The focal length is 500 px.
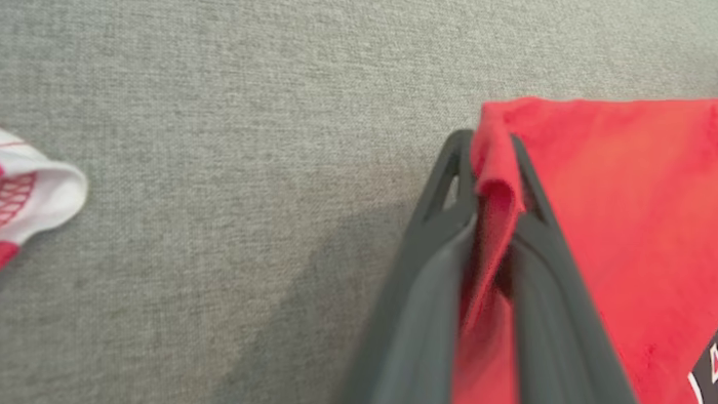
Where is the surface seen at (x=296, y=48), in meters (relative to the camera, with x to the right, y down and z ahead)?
(-0.021, -0.050, 0.166)

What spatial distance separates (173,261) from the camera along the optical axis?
133 millimetres

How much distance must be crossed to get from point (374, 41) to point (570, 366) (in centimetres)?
14.4

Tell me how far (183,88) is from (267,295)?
0.061m

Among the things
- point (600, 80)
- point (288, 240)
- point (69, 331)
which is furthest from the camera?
point (600, 80)

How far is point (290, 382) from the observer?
135 mm

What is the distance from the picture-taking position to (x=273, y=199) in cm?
14.7

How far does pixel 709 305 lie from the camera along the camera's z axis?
0.179m

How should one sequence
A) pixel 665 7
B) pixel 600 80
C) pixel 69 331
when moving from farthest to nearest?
1. pixel 665 7
2. pixel 600 80
3. pixel 69 331

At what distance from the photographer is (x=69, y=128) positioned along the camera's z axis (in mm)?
133

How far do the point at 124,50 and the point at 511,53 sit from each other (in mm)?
146

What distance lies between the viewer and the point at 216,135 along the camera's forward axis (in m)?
0.146

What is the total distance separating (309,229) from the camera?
148 millimetres

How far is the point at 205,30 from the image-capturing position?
156mm

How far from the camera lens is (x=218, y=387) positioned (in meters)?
0.129

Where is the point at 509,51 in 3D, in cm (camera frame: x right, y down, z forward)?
(6.5, -6.6, 20.9)

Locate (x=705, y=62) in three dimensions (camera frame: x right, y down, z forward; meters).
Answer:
(0.229, -0.091, 0.289)

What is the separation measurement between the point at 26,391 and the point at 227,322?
38 mm

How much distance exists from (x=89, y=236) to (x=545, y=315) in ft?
0.340

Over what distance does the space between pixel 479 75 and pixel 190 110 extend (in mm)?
109

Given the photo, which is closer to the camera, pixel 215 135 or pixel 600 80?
pixel 215 135

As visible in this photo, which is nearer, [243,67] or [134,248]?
[134,248]

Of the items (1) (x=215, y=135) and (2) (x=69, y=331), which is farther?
(1) (x=215, y=135)
